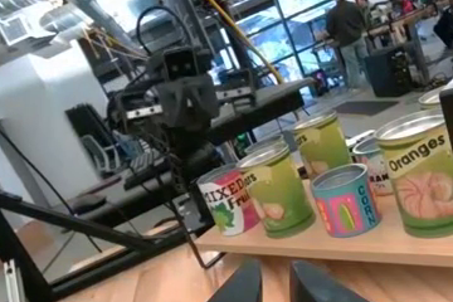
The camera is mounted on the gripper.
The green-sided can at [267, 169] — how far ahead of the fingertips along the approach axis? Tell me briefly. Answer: 361 mm more.
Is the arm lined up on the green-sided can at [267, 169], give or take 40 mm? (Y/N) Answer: N
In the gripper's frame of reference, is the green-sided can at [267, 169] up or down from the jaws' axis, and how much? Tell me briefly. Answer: It's 71 mm down.
